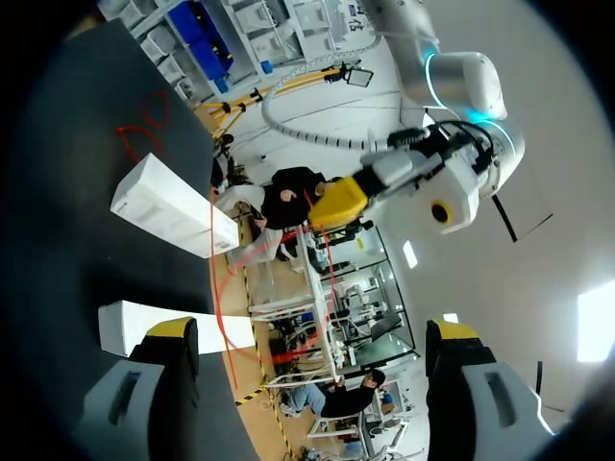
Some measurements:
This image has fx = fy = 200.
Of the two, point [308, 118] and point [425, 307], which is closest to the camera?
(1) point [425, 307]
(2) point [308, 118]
(2) point [308, 118]

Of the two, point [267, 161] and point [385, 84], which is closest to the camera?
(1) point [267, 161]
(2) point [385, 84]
(2) point [385, 84]

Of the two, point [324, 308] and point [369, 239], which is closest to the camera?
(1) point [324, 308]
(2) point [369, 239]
(1) point [324, 308]

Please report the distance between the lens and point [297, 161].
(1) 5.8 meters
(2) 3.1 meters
(2) 3.1 meters

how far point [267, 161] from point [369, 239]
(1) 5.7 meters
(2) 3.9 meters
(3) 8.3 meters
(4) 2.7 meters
(2) 3.9 meters

